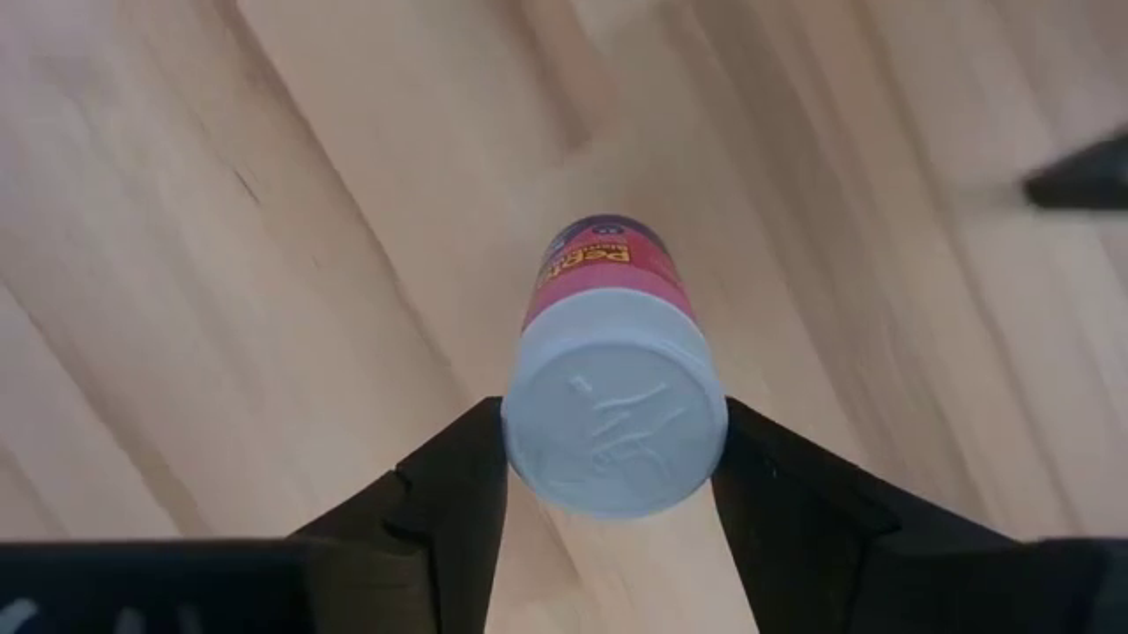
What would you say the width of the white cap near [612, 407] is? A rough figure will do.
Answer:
3 cm.
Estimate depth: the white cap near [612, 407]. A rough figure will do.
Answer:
9 cm.
